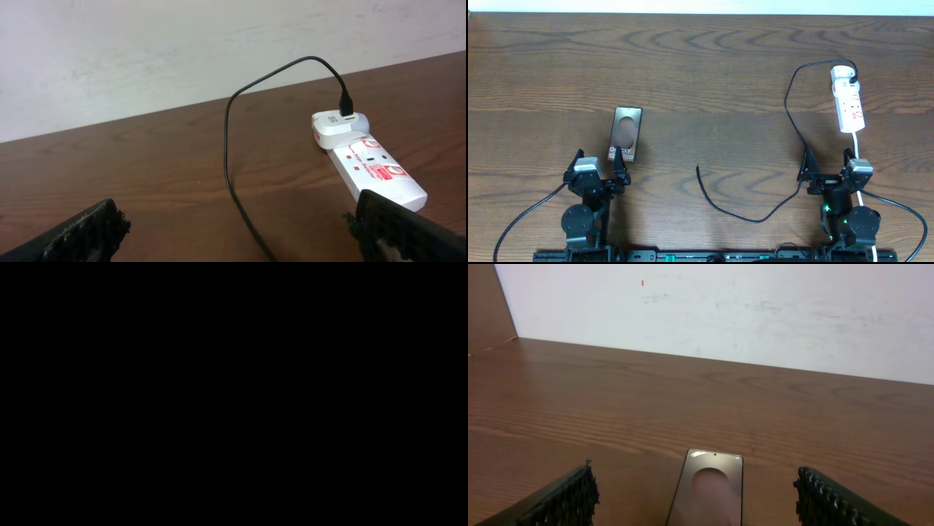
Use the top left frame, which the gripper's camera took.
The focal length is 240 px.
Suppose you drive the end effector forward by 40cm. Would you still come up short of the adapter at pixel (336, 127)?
no

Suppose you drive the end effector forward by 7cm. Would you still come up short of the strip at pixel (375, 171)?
yes

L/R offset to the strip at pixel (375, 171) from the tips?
right: 16.9cm

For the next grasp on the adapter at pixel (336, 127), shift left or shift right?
right

